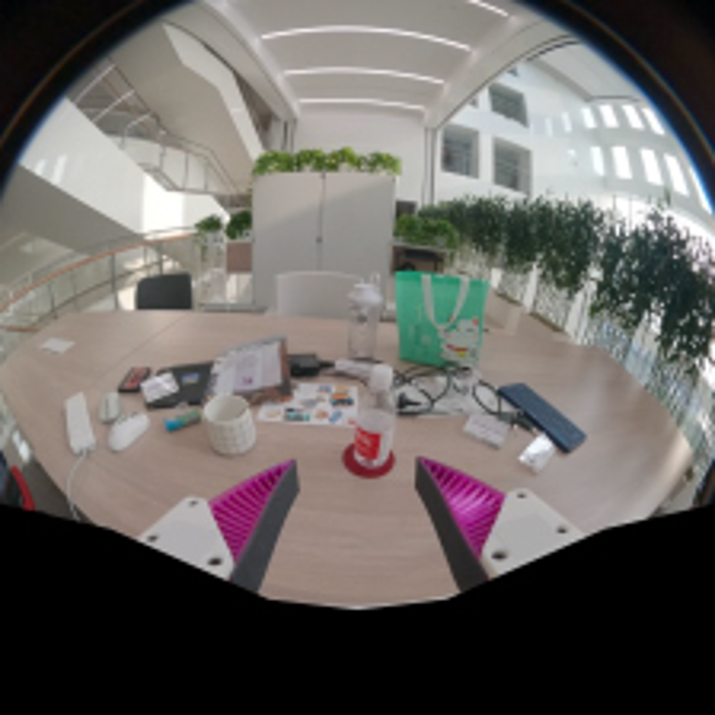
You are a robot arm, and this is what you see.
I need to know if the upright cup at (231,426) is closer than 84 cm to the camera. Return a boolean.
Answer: True
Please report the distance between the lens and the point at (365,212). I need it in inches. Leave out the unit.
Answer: 100.6
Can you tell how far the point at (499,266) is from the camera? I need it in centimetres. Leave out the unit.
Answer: 338.0
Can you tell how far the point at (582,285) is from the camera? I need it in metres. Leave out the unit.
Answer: 2.045
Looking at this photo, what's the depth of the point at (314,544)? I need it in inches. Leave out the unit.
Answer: 11.8
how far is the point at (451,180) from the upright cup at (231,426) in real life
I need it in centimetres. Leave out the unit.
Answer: 737.7
